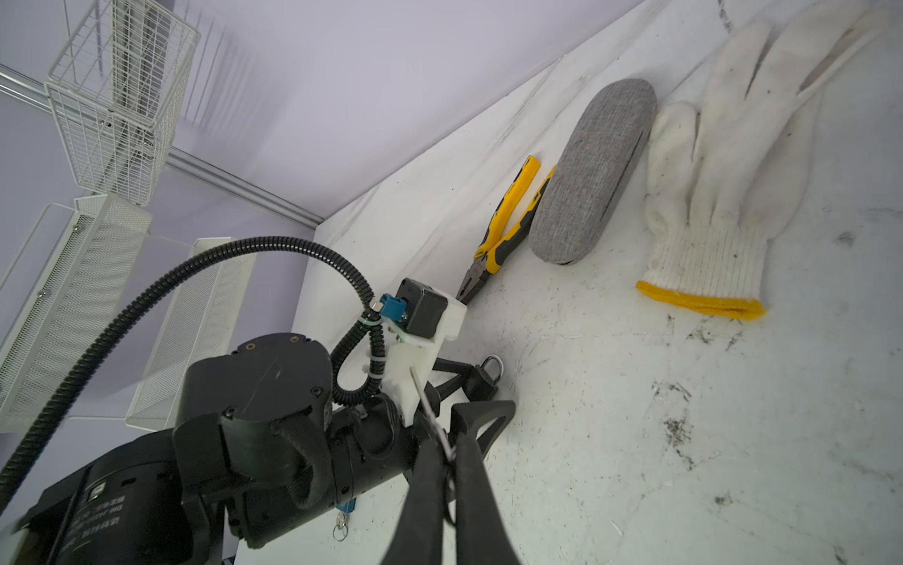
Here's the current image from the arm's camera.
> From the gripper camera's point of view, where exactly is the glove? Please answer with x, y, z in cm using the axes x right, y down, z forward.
18.9, -6.3, 20.9
